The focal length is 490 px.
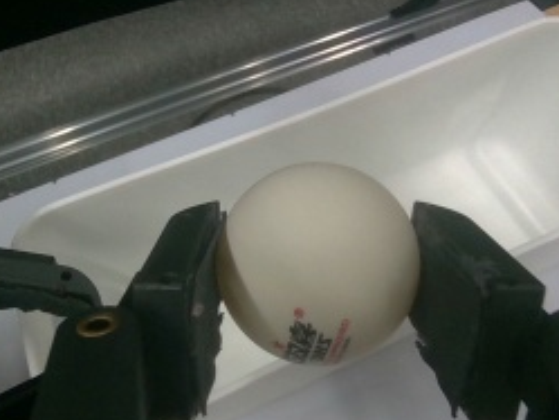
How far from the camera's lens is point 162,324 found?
7.3 cm

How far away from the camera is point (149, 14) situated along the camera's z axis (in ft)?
4.360

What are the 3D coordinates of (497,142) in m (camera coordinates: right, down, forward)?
(0.132, -0.041, 0.300)

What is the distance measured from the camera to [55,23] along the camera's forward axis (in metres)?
1.125

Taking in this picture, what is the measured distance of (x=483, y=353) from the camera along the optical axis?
74 mm

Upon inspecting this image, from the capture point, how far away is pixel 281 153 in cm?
22.8

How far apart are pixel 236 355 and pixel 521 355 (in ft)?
0.653

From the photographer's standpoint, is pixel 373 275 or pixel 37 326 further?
pixel 37 326

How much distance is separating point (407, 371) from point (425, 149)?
126mm

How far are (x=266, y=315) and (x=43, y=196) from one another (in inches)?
10.49

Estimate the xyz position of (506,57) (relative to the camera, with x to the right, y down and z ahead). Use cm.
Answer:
(11.3, -7.6, 24.6)

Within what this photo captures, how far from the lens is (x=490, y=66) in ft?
0.806

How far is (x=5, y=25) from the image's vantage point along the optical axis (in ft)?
3.536

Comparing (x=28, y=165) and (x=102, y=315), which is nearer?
(x=102, y=315)

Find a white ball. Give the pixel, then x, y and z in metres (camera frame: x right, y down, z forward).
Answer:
[315, 263], at (0.006, 0.009, 0.083)

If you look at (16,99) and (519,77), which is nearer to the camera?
(519,77)

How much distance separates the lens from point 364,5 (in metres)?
1.323

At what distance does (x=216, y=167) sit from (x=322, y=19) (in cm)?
120.2
